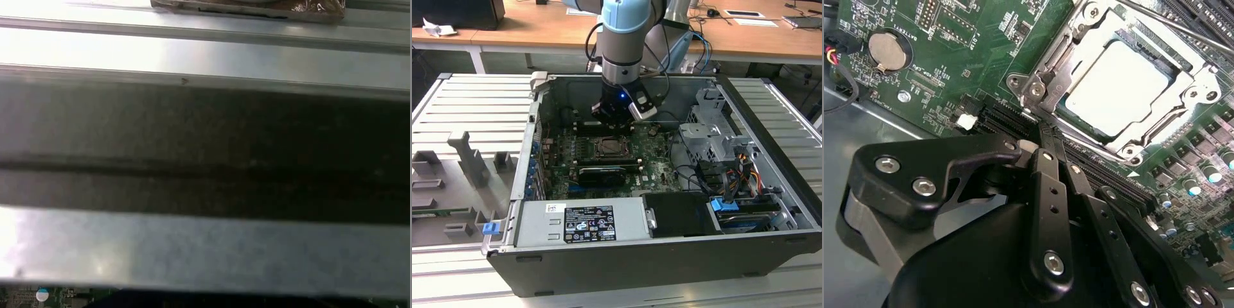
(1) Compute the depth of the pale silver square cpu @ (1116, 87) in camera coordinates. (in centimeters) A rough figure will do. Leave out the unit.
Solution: 13
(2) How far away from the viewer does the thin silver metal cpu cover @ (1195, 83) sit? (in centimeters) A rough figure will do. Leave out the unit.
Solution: 13
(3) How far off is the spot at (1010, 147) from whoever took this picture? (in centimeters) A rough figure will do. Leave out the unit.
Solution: 11
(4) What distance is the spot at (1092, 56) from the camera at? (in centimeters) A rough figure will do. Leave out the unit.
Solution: 13
